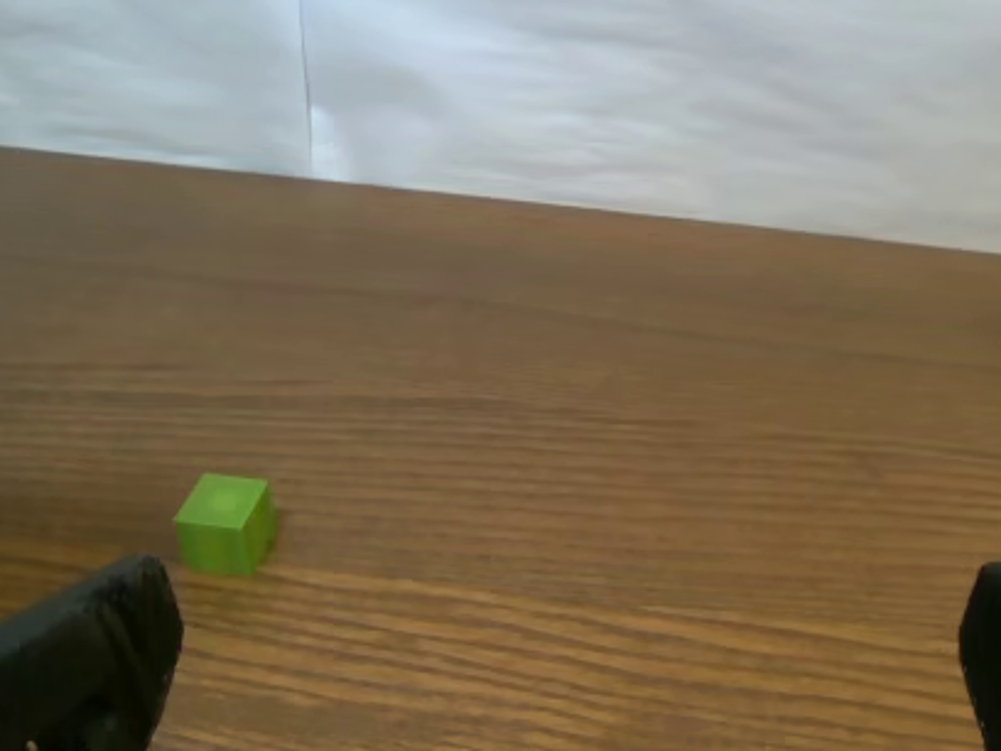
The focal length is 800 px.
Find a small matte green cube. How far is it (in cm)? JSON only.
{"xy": [229, 509], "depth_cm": 29.9}
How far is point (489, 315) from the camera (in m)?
0.479
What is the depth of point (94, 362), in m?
0.408
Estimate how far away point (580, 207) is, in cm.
62.6
